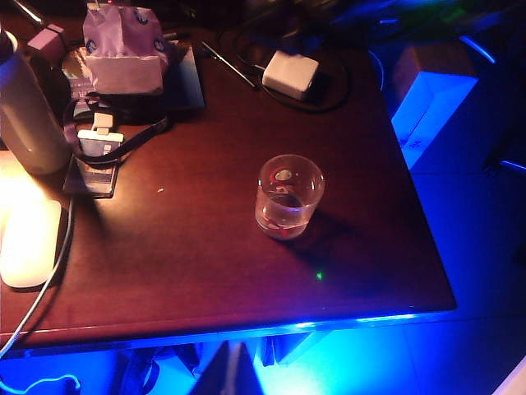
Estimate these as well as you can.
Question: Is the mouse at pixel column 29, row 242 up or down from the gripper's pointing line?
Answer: down

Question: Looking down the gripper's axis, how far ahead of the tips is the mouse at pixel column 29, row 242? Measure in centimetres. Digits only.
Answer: 29.6

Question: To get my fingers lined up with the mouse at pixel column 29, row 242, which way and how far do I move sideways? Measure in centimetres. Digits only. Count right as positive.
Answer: -27.9

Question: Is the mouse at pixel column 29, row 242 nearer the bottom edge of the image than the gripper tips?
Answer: no

